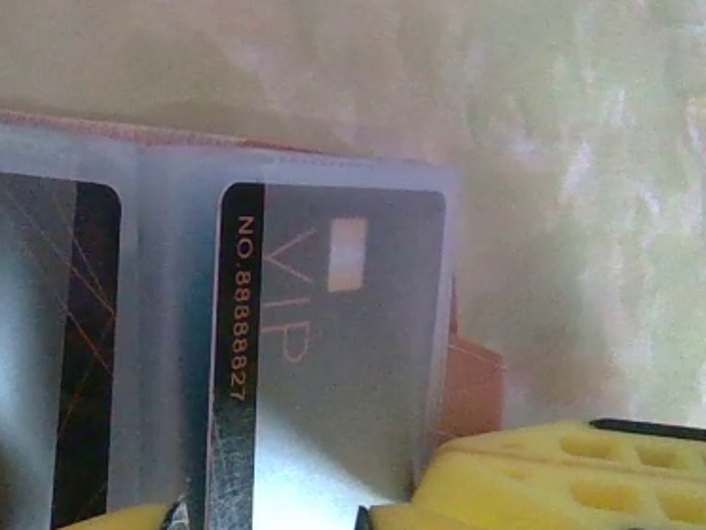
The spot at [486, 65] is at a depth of 7 inches.
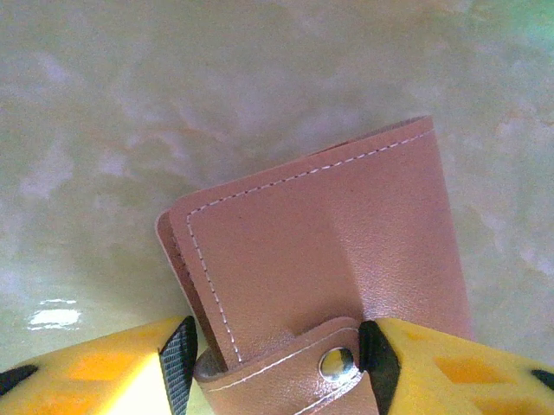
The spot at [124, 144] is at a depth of 3 inches.
